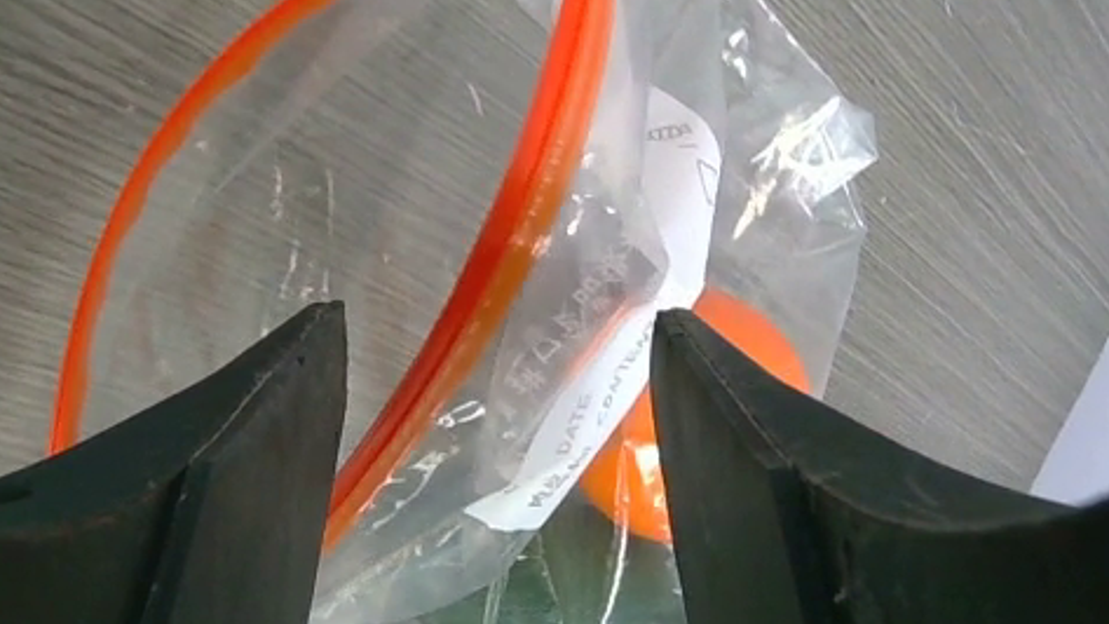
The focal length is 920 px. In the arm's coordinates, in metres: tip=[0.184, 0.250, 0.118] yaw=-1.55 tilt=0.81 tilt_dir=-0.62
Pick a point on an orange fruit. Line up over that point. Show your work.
Orange fruit: pixel (624, 477)
Going straight down, the gripper lands at: (496, 327)
Gap right in the picture ≈ 0.092 m
Gap up in the picture ≈ -0.095 m
Picture right, in the arm's axes = (cos(yaw), sin(yaw)) = (cos(-1.55), sin(-1.55)) = (0.021, -1.000)
Picture up, in the arm's axes = (-sin(yaw), cos(yaw)) = (1.000, 0.021)
Move = gap right · picture right + gap up · picture up = 0.092 · (0.021, -1.000) + (-0.095) · (1.000, 0.021) = (-0.093, -0.094) m
Target = tip + move = (0.184, 0.250) + (-0.093, -0.094) = (0.091, 0.156) m
Length of the move = √((-0.093)² + (-0.094)²) = 0.132 m
Lined up to begin with (within 0.02 m)? 0.132 ≥ 0.02, so no
